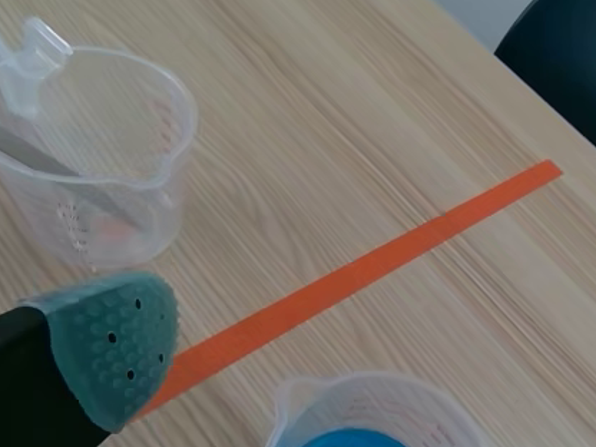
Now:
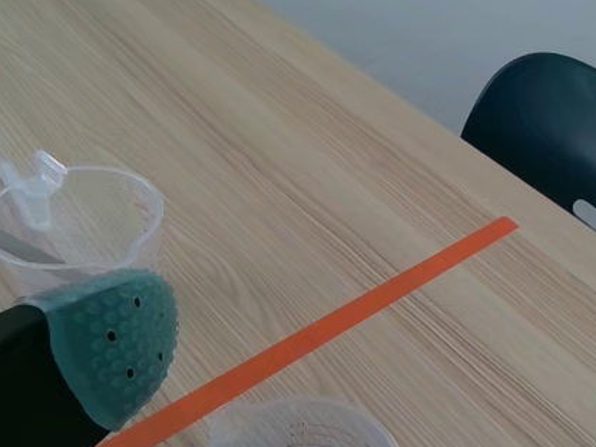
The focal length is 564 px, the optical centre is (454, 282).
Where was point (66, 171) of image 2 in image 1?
[71, 50]
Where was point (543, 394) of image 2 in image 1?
[588, 364]
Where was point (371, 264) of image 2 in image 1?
[410, 200]
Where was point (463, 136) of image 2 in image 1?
[499, 55]
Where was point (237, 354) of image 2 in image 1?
[264, 293]
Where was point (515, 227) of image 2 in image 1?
[559, 173]
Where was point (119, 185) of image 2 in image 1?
[137, 77]
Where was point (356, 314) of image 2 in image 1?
[394, 257]
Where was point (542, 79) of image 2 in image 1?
[594, 6]
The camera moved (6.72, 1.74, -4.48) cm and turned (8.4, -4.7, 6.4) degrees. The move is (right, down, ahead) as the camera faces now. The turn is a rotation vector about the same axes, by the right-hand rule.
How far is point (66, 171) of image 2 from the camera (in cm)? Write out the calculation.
Same point in image 1: (71, 50)
Lens distortion: too large to triangulate
Estimated depth ≈ 34.8 cm
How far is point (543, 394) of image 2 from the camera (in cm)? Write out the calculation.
Same point in image 1: (588, 364)
Lens distortion: small
Without the rotation = (588, 364) rotated by (-8.4, 4.7, -6.4) degrees = (657, 435)
Shift in x = 657 - 543 = 114 px
Pixels from centre = 657 - 454 = 203 px
Depth = (focal length * move right - pixels from centre * move ahead) / shift = (564 * 6.72 - 203 * (-4.48)) / 114 = (3790.08 - (-909.44)) / 114 = 4699.52 / 114 = 41.2 cm
